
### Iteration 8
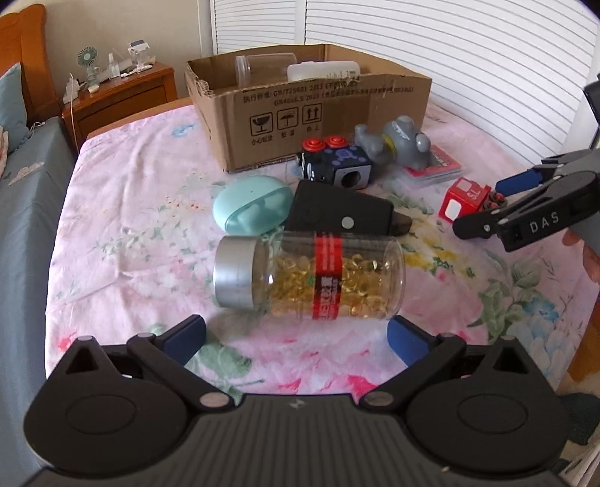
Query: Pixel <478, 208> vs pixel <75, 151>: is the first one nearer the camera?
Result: Yes.
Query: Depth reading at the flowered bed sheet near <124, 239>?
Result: Depth: 18.7 cm.

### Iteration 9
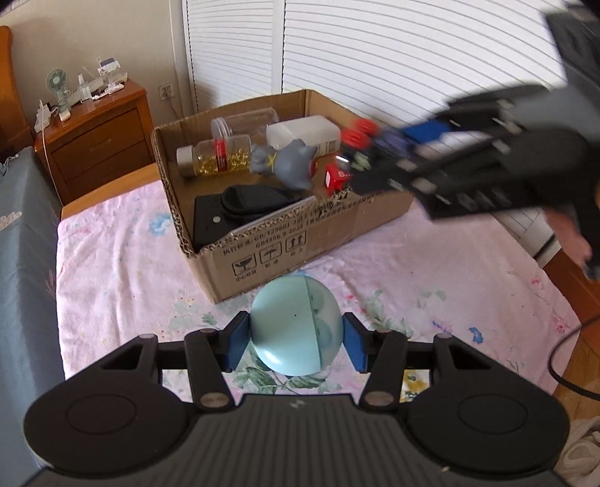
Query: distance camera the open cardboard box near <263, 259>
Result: It's roughly 22.8 cm from the lens.
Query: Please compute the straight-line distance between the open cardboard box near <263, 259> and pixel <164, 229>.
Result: Best guess: 14.6 cm.

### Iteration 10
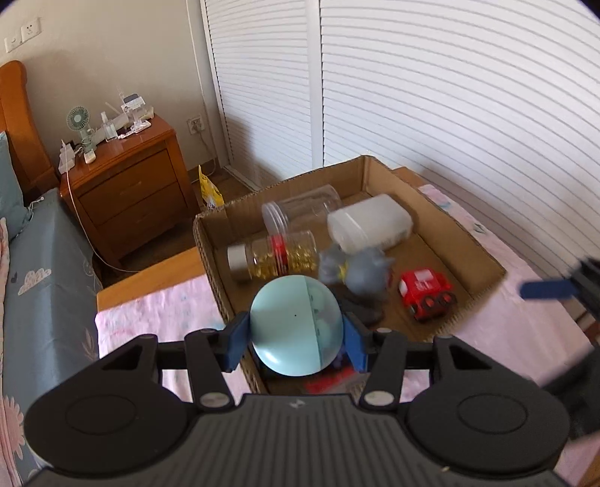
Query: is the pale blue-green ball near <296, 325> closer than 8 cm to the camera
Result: No.
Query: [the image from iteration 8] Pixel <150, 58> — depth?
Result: That's 92.2 cm.
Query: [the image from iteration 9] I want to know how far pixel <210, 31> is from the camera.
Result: Roughly 83.5 cm from the viewpoint.
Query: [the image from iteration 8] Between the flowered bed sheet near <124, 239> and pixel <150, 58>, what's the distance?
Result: ~126.8 cm
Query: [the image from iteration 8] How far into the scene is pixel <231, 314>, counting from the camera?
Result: 15.4 cm.
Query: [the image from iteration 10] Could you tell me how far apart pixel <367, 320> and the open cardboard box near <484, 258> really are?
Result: Looks like 13.7 cm.
